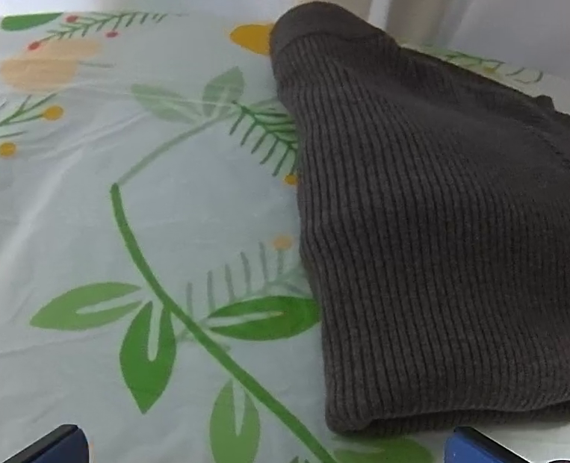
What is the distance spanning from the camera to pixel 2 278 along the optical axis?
264 mm

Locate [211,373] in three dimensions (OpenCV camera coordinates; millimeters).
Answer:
(-32, 62, 241)

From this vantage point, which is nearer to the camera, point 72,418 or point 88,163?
point 72,418

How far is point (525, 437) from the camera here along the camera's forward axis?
0.756 feet

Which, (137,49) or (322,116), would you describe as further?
(137,49)

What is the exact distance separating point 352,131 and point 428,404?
0.133 meters

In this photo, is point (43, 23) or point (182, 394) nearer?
point (182, 394)

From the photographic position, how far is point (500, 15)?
0.452m

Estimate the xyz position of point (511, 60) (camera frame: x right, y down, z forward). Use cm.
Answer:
(21.2, -16.5, 48.3)

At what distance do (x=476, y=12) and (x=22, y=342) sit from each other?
1.436 feet

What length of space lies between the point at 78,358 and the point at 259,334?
85 mm

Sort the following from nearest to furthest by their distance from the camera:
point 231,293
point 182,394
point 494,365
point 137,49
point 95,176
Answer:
point 494,365 → point 182,394 → point 231,293 → point 95,176 → point 137,49

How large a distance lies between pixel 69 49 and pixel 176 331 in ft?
0.855

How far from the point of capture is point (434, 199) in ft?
0.787

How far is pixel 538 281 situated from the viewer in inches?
9.30

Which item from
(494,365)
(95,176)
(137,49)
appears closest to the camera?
(494,365)

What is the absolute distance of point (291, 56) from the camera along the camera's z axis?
1.109 ft

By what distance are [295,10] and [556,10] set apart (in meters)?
0.257

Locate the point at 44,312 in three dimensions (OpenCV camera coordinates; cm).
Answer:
(-11.6, 3.7, 25.2)

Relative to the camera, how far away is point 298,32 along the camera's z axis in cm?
34.3

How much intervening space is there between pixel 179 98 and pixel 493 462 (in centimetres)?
31.3

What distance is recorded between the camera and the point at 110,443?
213 millimetres

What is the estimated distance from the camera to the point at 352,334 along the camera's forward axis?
0.222m
